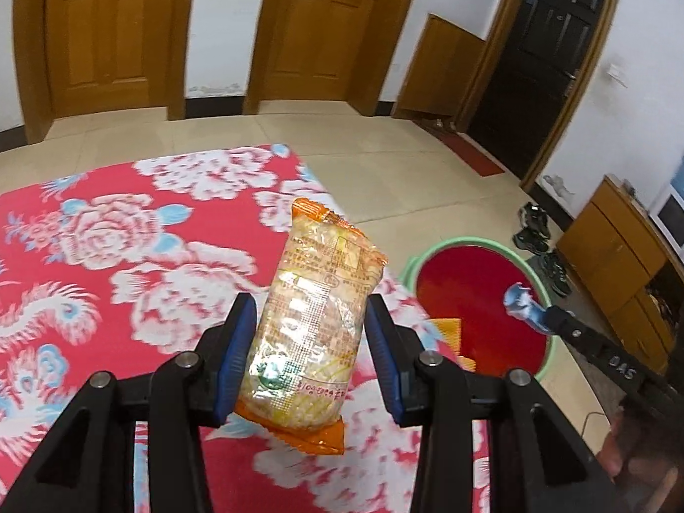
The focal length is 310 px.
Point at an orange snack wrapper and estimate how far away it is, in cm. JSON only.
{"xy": [304, 348], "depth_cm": 10.3}
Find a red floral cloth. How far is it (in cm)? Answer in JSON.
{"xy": [111, 269], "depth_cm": 23.5}
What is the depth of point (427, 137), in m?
2.149
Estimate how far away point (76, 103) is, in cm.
134.0
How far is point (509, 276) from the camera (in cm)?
40.9
